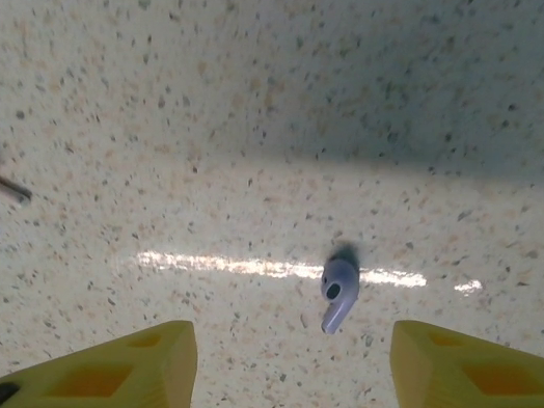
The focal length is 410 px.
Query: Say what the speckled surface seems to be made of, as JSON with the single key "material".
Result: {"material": "terrazzo or speckled stone"}
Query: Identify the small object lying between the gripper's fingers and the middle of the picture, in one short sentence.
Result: It is a lavender wireless earbud.
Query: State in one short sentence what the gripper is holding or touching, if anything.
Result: The gripper isn't holding anything, as its fingers are open and empty.
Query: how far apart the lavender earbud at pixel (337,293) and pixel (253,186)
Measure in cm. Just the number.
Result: 4.9
